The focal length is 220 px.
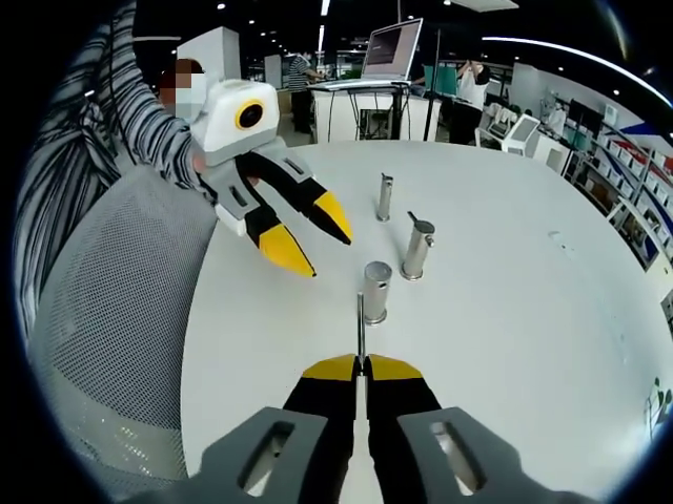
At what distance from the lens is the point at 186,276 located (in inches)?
9.32

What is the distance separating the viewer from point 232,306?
205mm

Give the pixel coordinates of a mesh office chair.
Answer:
(106, 316)

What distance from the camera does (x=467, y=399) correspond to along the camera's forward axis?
0.141 m

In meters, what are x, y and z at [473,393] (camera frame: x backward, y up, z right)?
(-0.144, -0.118, 0.107)

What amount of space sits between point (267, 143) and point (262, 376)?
21.3 centimetres

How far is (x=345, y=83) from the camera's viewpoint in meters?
0.458

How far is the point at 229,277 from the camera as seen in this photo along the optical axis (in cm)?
23.1

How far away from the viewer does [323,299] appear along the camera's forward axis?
0.215 meters

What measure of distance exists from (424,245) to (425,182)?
24.7cm

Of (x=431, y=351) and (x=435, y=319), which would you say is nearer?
(x=431, y=351)

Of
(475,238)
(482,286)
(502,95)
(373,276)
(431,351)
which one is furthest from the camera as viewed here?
(502,95)

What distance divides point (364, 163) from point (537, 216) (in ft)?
1.282

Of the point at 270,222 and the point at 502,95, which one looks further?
the point at 502,95

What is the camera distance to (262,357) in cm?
17.1

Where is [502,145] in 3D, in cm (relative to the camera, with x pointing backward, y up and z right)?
(-144.5, 99.0, 134.2)

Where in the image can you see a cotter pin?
(360, 327)

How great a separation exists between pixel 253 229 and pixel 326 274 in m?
0.102

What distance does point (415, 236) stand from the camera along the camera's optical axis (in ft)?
0.640
